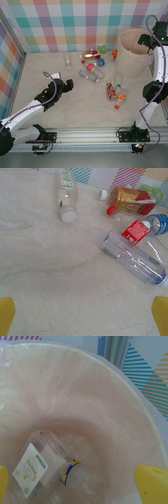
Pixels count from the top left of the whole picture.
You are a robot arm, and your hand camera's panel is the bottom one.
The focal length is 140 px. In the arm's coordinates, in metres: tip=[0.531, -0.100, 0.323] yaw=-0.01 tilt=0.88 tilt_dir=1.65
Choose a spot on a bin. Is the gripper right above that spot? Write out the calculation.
Bin: at (133, 406)
Where the gripper would land: (80, 477)
Offset right in the image ~ 0.055 m
Offset up in the image ~ 0.055 m
Image right, in the arm's axes = (cos(yaw), sin(yaw)) = (cos(-0.01), sin(-0.01)) = (1.000, -0.010)
Image up, in the arm's axes = (-sin(yaw), cos(yaw)) = (0.010, 1.000)
Move = offset right * image right + offset up * image up = 0.055 * (1.000, -0.010) + 0.055 * (0.010, 1.000) = (0.056, 0.054) m
Goal = tip + move = (0.531, -0.100) + (0.056, 0.054) = (0.587, -0.046) m
Length of the move = sqrt(0.056**2 + 0.054**2) = 0.078 m
Lined up (within 0.02 m)? 0.078 >= 0.02, so no
